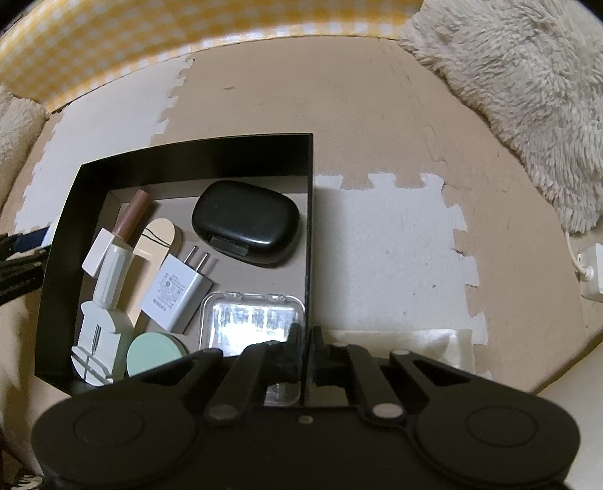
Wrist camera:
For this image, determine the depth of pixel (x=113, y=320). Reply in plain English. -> The range from the camera to pixel (x=113, y=320) is 15.9 cm.
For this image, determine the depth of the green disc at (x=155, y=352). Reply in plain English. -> The range from the camera to the green disc at (x=155, y=352) is 16.9 cm.
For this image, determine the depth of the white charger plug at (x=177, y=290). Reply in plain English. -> The range from the camera to the white charger plug at (x=177, y=290) is 17.6 cm.
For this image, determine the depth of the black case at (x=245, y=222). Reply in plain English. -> The range from the camera to the black case at (x=245, y=222) is 18.3 cm.
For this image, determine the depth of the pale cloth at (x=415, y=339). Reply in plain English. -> The range from the camera to the pale cloth at (x=415, y=339) is 18.0 cm.
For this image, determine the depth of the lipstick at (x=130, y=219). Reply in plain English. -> The range from the camera to the lipstick at (x=130, y=219) is 20.3 cm.
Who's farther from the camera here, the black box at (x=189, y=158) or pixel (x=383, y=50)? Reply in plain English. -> Measured from the camera, the farther of the black box at (x=189, y=158) and pixel (x=383, y=50) is pixel (x=383, y=50).
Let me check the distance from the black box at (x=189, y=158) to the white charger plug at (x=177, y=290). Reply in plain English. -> The real-world distance between the black box at (x=189, y=158) and the white charger plug at (x=177, y=290) is approximately 9.4 cm.
